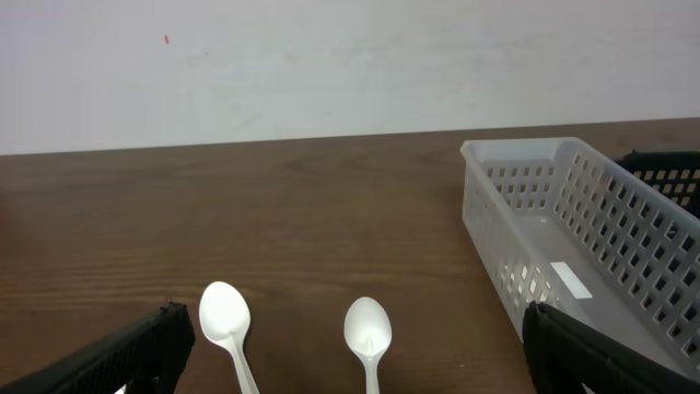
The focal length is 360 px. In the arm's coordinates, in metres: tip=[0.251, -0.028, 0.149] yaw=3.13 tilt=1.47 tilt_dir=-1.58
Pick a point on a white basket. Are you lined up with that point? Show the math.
White basket: pixel (569, 241)
Going straight down, the gripper lands: below the image
Error right in the image ≈ 0.225 m
Error up in the image ≈ 0.225 m
Image right, in the arm's axes = (cos(yaw), sin(yaw)) = (cos(3.13), sin(3.13)) = (-1.000, 0.012)
Image up, in the arm's axes = (-sin(yaw), cos(yaw)) = (-0.012, -1.000)
Move = error right × image right + error up × image up = 0.225 × (-1.000, 0.012) + 0.225 × (-0.012, -1.000) = (-0.228, -0.222) m
New position = tip + move = (0.251, -0.028) + (-0.228, -0.222) = (0.023, -0.250) m
Length of the move = √((-0.228)² + (-0.222)²) = 0.318 m
Lined up (within 0.02 m)? 0.318 ≥ 0.02, so no
